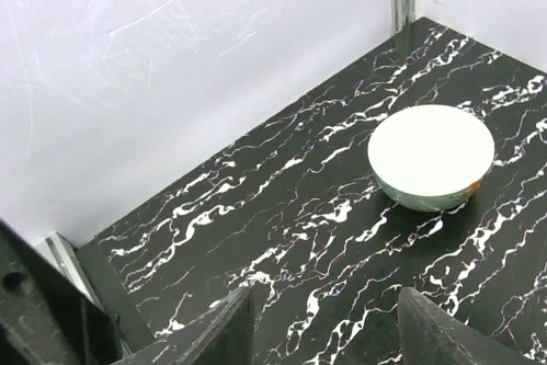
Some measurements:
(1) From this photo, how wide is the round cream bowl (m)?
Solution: 0.150
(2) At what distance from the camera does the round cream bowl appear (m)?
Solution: 0.586
